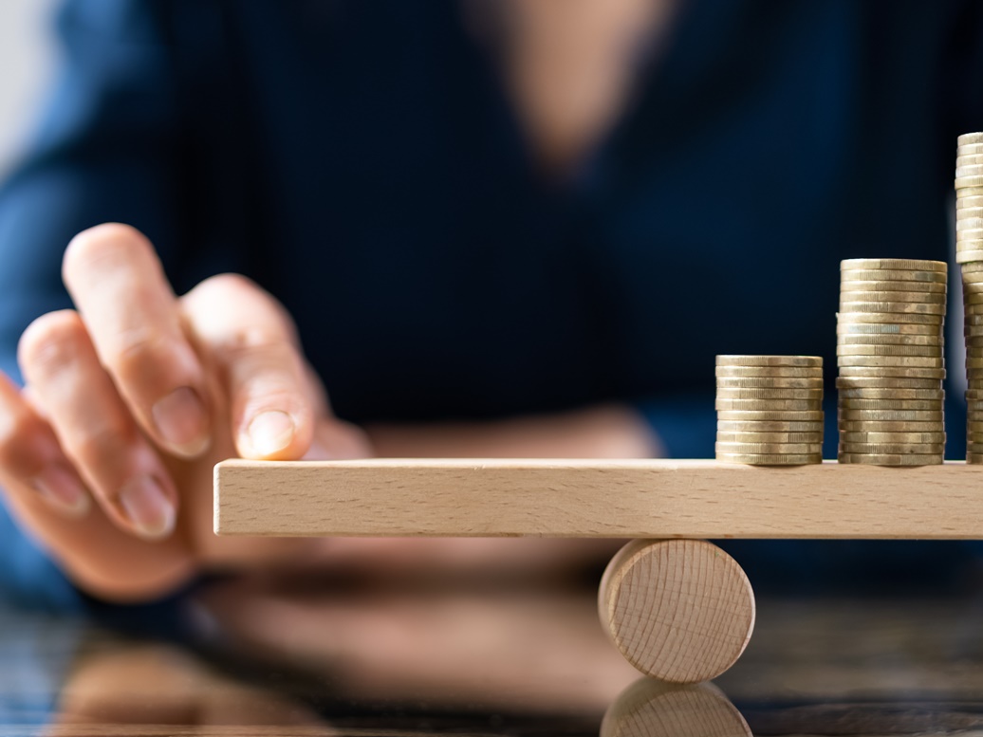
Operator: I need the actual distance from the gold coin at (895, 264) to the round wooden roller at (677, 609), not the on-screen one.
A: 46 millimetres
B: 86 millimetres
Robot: B: 86 millimetres
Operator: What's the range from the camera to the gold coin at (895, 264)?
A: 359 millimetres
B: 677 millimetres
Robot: A: 359 millimetres
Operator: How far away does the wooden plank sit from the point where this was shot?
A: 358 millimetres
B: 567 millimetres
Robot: A: 358 millimetres
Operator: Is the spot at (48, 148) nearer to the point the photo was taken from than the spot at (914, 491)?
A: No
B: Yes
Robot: A: No
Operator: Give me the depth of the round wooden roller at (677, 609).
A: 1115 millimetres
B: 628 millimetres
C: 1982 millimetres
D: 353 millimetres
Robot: D: 353 millimetres
